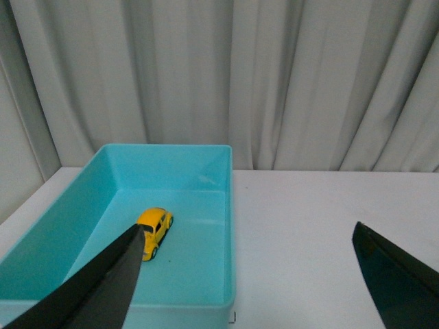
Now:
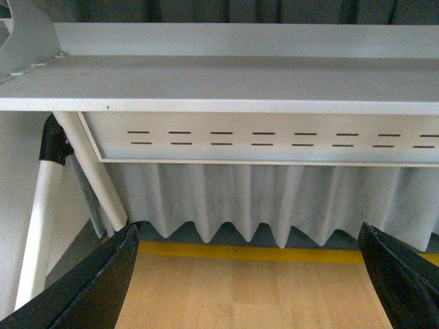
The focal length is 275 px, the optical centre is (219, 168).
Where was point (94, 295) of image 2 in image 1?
on the gripper
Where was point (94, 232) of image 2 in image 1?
hidden
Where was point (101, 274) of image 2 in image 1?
on the gripper
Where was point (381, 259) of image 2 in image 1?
on the gripper
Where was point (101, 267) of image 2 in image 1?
on the gripper
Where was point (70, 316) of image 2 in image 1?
on the gripper
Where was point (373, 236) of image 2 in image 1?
on the gripper
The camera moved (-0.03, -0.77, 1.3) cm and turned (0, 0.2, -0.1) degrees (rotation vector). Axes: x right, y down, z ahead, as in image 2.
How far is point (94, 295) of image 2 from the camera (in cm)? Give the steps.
Match in image 1: it moves with the camera, so can't triangulate
Depth ≈ 7.1 cm
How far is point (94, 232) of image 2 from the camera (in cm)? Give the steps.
Match in image 1: hidden, so can't triangulate
Depth ≈ 76.5 cm
